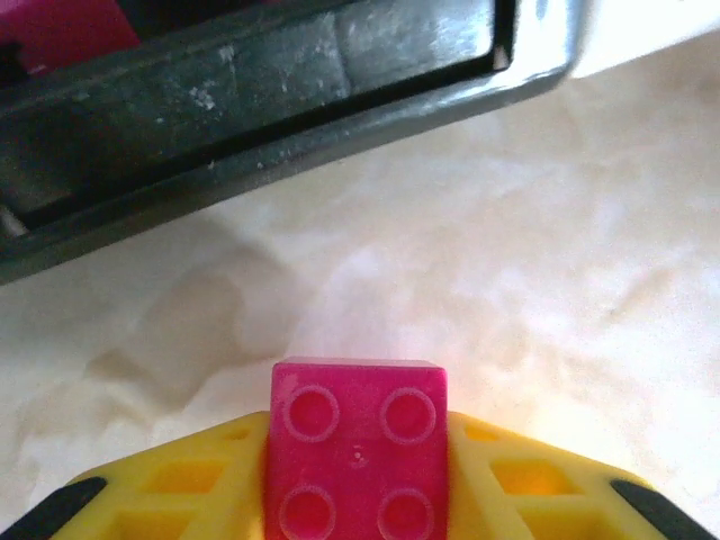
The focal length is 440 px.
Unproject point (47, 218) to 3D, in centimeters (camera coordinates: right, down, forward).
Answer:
(-5.1, -0.9, 7.3)

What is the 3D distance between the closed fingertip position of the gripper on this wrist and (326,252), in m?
0.04

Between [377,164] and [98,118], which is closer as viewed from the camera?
[98,118]

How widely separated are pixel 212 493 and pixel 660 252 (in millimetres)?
116

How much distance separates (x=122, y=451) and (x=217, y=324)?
36 millimetres

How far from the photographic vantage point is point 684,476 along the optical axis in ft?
0.34

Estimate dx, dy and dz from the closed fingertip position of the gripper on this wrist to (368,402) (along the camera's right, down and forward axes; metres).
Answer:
(0.002, -0.012, -0.016)

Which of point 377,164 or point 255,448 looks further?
point 377,164

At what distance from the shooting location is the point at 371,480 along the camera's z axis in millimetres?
76

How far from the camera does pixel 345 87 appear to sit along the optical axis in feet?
0.25

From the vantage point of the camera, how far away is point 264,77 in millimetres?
71

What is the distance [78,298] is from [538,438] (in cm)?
11.5

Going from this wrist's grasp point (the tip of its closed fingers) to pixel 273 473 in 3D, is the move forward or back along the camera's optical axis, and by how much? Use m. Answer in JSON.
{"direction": "back", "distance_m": 0.018}

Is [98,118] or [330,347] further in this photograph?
[330,347]

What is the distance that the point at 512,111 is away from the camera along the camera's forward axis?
4.51 inches

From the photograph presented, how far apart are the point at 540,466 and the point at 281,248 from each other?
0.233ft

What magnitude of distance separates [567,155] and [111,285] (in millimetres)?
118

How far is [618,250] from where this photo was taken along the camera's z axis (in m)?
0.11

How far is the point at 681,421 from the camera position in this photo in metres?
0.11

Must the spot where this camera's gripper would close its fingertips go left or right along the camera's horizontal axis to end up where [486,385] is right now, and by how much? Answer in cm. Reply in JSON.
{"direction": "right", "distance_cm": 3.1}

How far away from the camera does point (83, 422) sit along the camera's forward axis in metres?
0.10

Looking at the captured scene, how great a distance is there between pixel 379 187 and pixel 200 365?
61 mm

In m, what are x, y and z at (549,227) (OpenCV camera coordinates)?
(0.050, -0.012, 0.111)

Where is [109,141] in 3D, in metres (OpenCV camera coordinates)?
(-0.038, -0.021, 0.069)

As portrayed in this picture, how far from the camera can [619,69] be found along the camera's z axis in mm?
117
